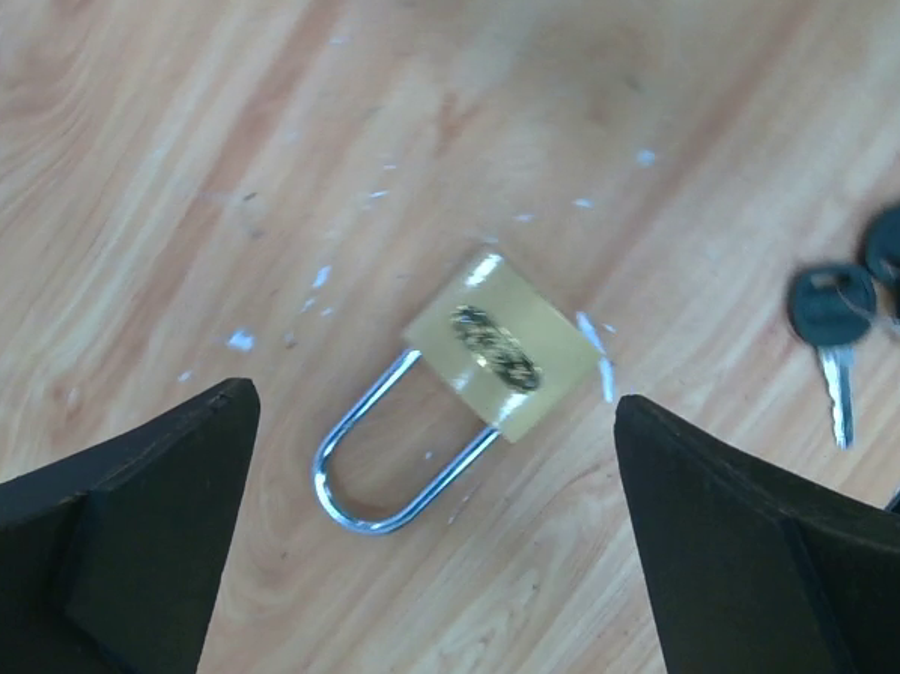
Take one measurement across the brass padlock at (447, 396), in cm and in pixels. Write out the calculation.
Real size ≈ 11.5 cm
Edges: (328, 513), (546, 301)
Size in pixels = sqrt((546 - 328)^2 + (513 - 301)^2) = 304 px
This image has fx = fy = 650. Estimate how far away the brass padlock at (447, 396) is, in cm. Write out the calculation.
Depth = focal length * real size / size in pixels = 650 * 11.5 / 304 = 24.6 cm
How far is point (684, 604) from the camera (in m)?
0.105
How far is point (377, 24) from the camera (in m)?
0.238
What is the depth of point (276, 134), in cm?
24.8
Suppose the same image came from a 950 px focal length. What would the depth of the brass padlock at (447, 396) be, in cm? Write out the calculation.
Depth = focal length * real size / size in pixels = 950 * 11.5 / 304 = 35.9 cm
